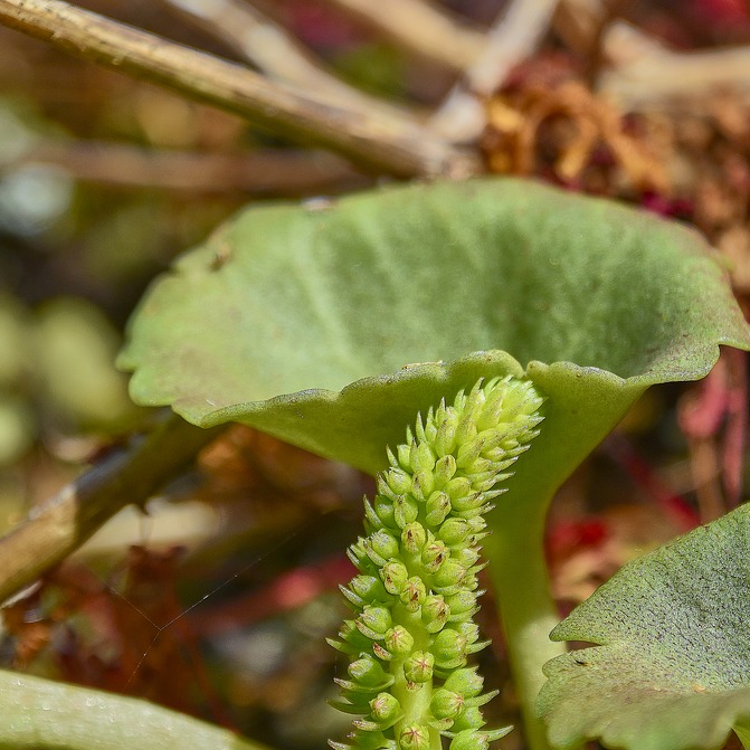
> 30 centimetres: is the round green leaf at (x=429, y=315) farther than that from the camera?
no
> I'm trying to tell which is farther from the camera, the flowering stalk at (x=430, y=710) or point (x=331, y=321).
point (x=331, y=321)
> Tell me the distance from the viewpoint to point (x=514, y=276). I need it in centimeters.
17 centimetres
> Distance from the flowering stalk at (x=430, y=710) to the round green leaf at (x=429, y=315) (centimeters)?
5 centimetres
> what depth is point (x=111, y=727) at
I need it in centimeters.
15 centimetres
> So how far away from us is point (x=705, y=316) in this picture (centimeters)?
15 centimetres
